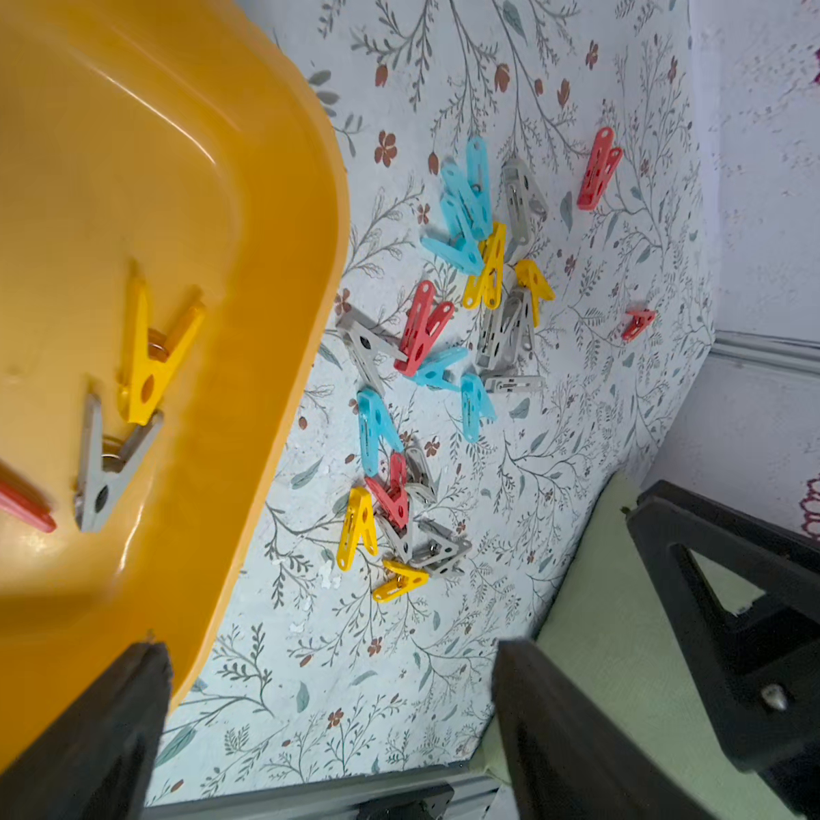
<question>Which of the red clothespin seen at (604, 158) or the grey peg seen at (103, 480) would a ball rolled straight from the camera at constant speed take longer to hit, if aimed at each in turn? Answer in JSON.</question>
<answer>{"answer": "the red clothespin"}</answer>
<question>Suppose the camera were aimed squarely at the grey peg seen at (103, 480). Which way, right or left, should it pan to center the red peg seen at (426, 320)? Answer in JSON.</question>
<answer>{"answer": "right"}</answer>
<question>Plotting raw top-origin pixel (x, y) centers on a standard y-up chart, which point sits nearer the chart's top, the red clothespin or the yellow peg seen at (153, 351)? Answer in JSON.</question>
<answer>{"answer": "the yellow peg"}</answer>
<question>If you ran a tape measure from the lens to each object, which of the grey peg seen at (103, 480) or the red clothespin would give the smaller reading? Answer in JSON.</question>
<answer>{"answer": "the grey peg"}</answer>
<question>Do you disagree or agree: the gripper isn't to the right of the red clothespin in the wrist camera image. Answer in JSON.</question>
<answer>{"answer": "agree"}</answer>
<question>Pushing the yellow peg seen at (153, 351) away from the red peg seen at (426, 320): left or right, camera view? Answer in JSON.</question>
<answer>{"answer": "left"}</answer>
